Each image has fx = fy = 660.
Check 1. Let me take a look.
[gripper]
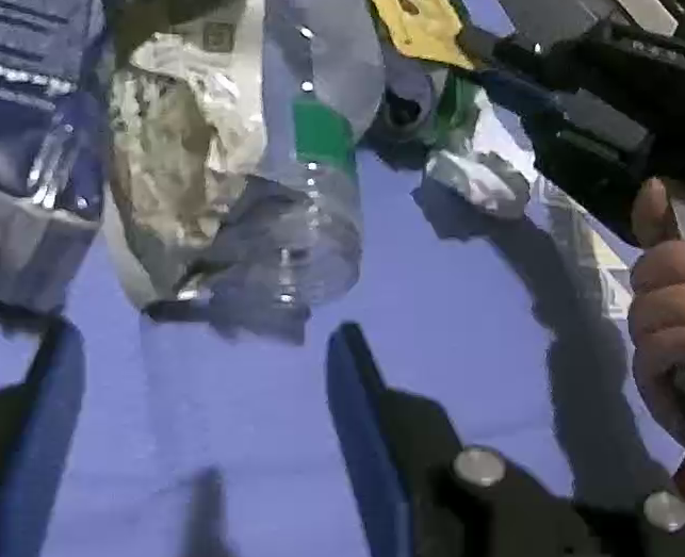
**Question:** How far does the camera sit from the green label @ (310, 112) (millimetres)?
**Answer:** 198 mm

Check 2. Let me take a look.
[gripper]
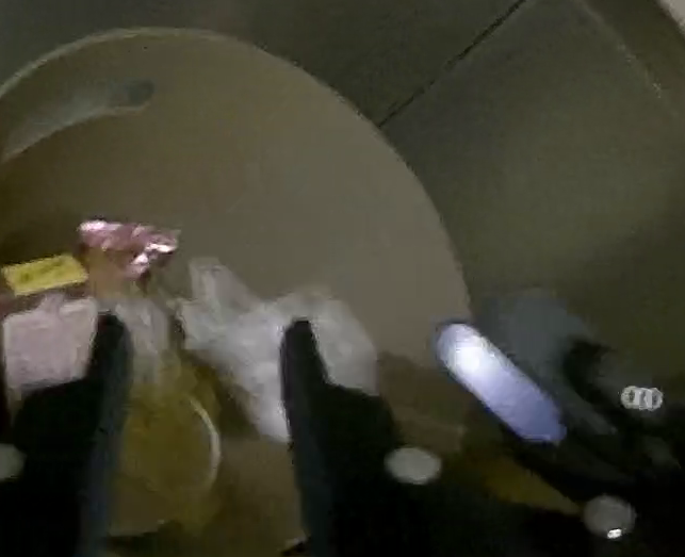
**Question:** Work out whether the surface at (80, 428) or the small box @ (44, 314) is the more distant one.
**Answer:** the small box @ (44, 314)

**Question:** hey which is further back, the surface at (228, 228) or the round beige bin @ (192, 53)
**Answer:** the surface at (228, 228)

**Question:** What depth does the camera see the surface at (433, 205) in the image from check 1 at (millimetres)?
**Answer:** 313 mm

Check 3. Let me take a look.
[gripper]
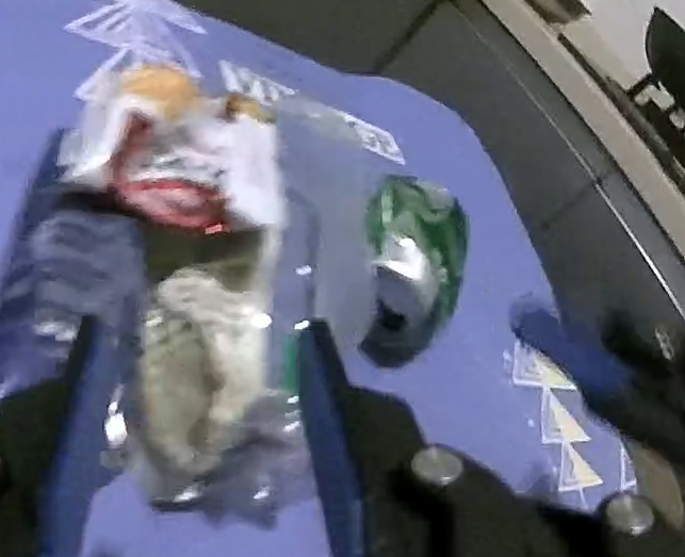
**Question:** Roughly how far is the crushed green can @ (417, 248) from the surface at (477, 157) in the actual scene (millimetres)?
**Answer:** 327 mm

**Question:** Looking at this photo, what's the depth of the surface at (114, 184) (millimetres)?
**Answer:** 202 mm

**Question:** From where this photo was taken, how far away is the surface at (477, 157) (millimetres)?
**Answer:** 620 mm

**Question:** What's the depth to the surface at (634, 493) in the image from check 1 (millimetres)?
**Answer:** 315 mm

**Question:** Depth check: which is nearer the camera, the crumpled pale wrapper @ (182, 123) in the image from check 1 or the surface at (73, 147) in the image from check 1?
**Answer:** the surface at (73, 147) in the image from check 1

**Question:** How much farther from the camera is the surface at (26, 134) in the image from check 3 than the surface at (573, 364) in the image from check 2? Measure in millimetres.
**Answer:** 122 mm

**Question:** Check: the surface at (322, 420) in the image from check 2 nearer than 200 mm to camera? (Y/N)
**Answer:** Y

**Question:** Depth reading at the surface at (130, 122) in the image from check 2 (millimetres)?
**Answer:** 269 mm

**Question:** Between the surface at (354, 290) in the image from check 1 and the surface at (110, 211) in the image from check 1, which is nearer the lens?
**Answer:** the surface at (110, 211) in the image from check 1

